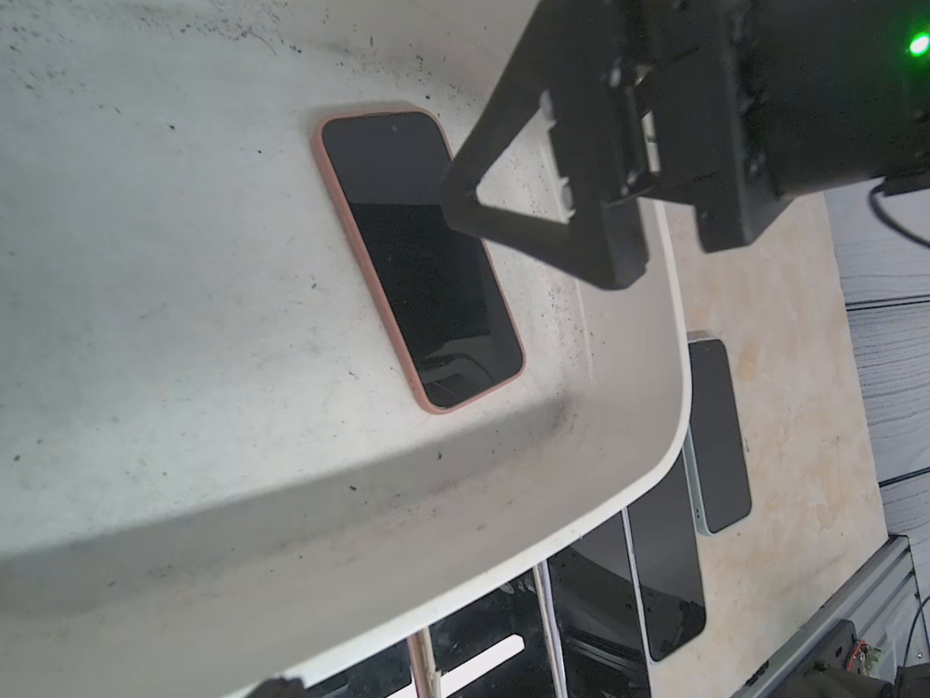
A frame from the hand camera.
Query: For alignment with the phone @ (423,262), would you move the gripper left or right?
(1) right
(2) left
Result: (2)
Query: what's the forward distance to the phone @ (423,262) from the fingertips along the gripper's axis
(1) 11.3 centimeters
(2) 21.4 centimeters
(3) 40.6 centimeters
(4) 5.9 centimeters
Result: (2)
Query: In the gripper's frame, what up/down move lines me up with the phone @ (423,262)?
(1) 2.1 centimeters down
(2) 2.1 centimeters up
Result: (2)
